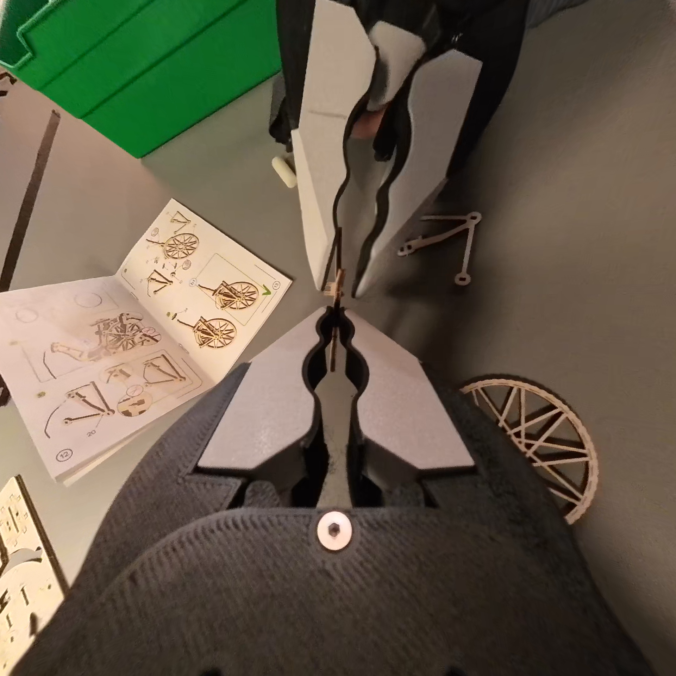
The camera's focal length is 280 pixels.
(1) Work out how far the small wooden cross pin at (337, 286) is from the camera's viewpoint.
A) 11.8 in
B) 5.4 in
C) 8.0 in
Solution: B)
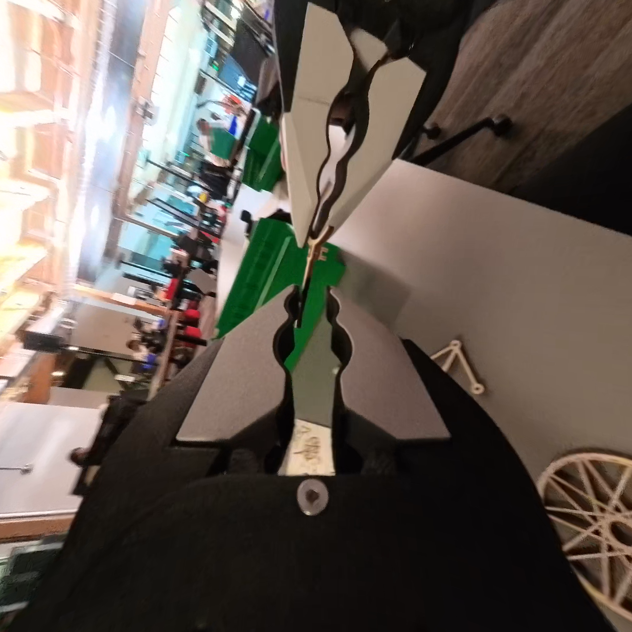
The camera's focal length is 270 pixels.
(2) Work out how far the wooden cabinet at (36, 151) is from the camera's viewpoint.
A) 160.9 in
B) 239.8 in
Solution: A)
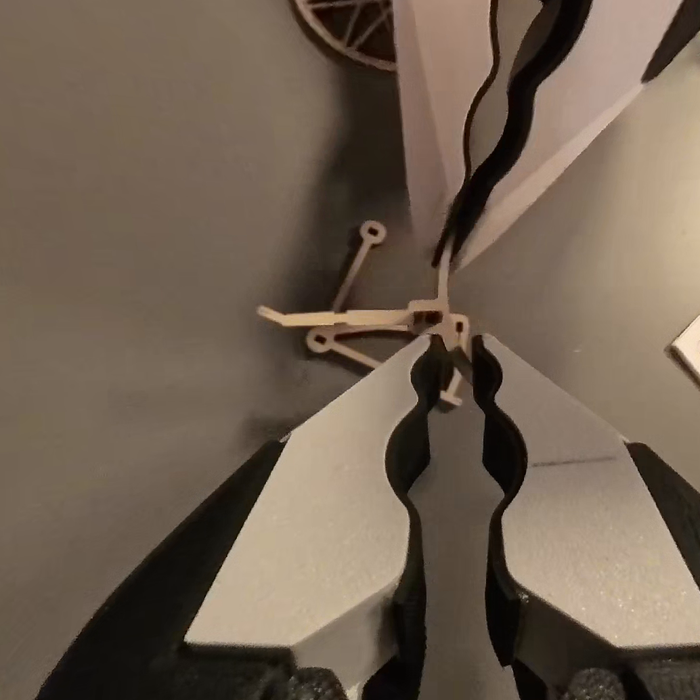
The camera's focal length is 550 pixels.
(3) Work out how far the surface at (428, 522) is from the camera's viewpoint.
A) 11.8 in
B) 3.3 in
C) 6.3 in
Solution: C)
